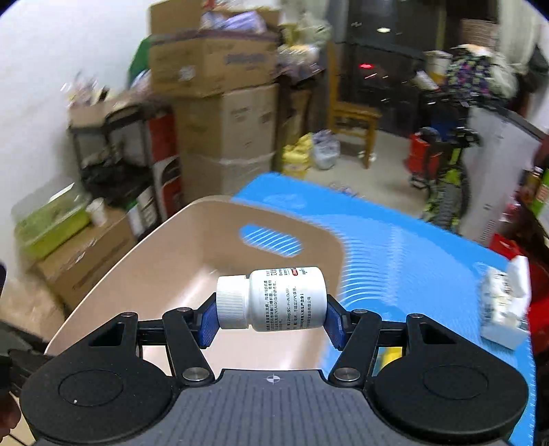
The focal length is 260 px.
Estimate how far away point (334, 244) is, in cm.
26.9
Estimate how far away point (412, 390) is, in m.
0.046
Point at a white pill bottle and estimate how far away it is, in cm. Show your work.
Position in the image: (279, 299)
Edges: (216, 303), (326, 296)
Size in the image = sqrt((326 - 216)**2 + (303 - 296)**2) = 110 px
True size ~ 5.3 cm
Distance = focal length * true size / size in the image = 260 * 5.3 / 110 = 12.5 cm
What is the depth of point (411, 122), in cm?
244.6
